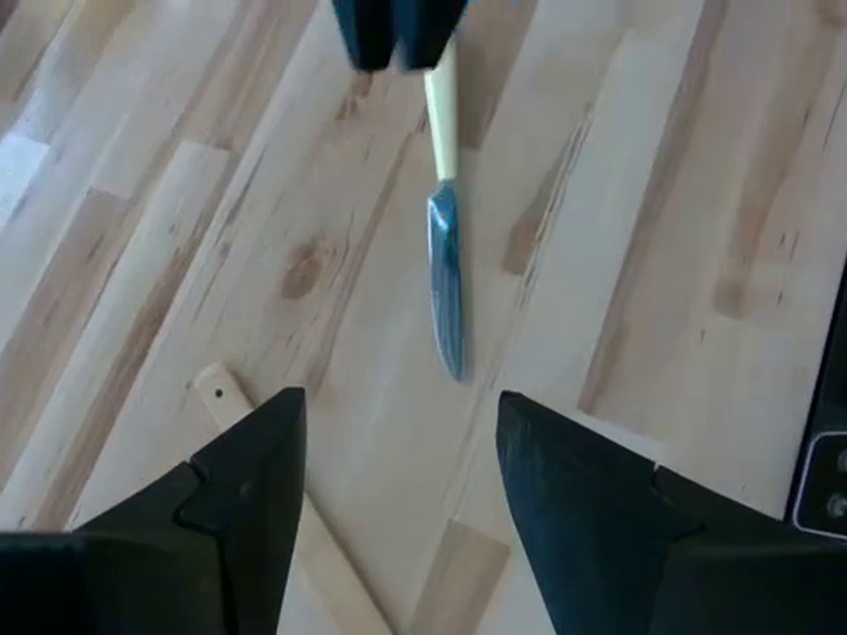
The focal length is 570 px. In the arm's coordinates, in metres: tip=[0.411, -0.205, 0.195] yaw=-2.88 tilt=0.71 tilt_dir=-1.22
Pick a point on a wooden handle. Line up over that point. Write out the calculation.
Wooden handle: pixel (440, 90)
Going straight down, the gripper lands at: (394, 491)
Error right in the picture ≈ 0.033 m
Error up in the picture ≈ 0.221 m
Picture right, in the arm's axes = (cos(yaw), sin(yaw)) = (cos(-2.88), sin(-2.88)) = (-0.966, -0.259)
Picture up, in the arm's axes = (-sin(yaw), cos(yaw)) = (0.259, -0.966)
Move = error right · picture right + error up · picture up = 0.033 · (-0.966, -0.259) + 0.221 · (0.259, -0.966) = (0.025, -0.222) m
New position = tip + move = (0.411, -0.205) + (0.025, -0.222) = (0.436, -0.427) m
Distance to move = √(0.025² + (-0.222)²) = 0.223 m
Already lined up (within 0.02 m)? 0.223 ≥ 0.02, so no
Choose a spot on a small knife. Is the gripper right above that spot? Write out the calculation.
Small knife: pixel (443, 212)
Going straight down, the gripper lands at: (394, 491)
Error right in the picture ≈ 0.032 m
Error up in the picture ≈ 0.145 m
Picture right, in the arm's axes = (cos(yaw), sin(yaw)) = (cos(-2.88), sin(-2.88)) = (-0.966, -0.259)
Picture up, in the arm's axes = (-sin(yaw), cos(yaw)) = (0.259, -0.966)
Move = error right · picture right + error up · picture up = 0.032 · (-0.966, -0.259) + 0.145 · (0.259, -0.966) = (0.007, -0.148) m
New position = tip + move = (0.411, -0.205) + (0.007, -0.148) = (0.418, -0.353) m
Distance to move = √(0.007² + (-0.148)²) = 0.148 m
Lined up (within 0.02 m)? 0.148 ≥ 0.02, so no
